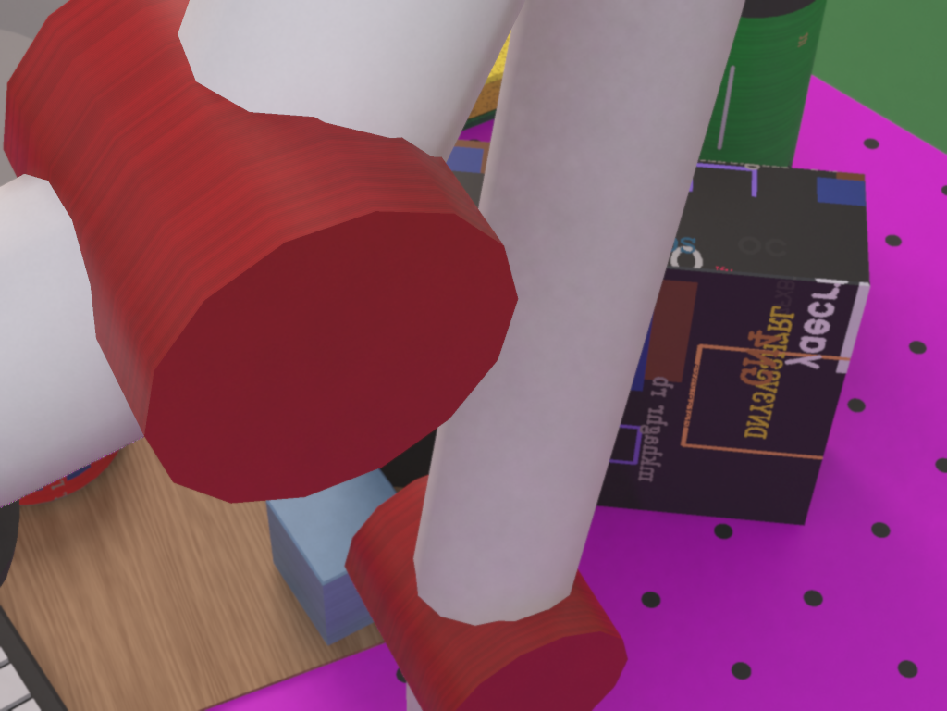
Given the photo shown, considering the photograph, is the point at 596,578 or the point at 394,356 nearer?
the point at 394,356

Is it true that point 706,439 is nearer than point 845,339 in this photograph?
No

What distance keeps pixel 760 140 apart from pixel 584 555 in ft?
0.689

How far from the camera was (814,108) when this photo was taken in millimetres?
969

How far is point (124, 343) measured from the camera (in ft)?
0.874

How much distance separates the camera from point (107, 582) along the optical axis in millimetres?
772

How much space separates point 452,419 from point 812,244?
10.27 inches

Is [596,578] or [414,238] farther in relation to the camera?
[596,578]

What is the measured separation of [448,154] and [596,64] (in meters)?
0.092

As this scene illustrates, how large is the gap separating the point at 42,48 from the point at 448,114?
66mm

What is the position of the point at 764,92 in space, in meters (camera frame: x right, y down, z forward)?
(0.130, -0.117, 0.819)

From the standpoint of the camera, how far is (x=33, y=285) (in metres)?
0.278

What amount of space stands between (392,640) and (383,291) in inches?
11.18

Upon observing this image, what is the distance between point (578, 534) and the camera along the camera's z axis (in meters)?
0.496

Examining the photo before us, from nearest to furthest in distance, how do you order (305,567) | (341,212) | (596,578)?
(341,212) → (305,567) → (596,578)

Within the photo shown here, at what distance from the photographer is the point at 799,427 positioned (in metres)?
0.744

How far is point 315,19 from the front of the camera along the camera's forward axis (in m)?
0.263

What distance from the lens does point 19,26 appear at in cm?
98.9

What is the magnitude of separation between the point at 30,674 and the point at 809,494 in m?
0.329

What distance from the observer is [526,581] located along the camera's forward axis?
1.637 feet

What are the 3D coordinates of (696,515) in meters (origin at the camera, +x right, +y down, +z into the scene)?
(0.097, 0.069, 0.798)

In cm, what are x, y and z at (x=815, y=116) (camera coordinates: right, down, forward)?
(18.0, -12.6, 96.5)

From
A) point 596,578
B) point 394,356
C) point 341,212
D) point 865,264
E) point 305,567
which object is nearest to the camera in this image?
point 341,212
